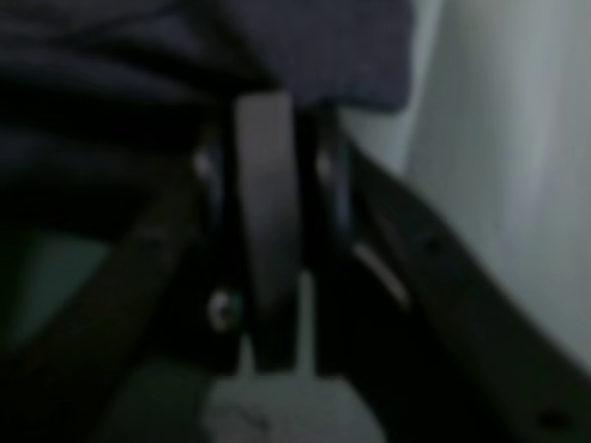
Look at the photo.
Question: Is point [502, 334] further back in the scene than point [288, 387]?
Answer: no

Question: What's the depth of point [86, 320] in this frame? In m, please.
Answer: roughly 0.072 m

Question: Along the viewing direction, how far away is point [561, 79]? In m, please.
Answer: roughly 0.224 m

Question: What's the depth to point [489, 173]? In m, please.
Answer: roughly 0.224 m

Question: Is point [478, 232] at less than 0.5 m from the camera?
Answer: yes

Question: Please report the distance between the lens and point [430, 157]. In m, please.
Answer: roughly 0.227 m

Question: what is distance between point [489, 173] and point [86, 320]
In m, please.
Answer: roughly 0.178 m

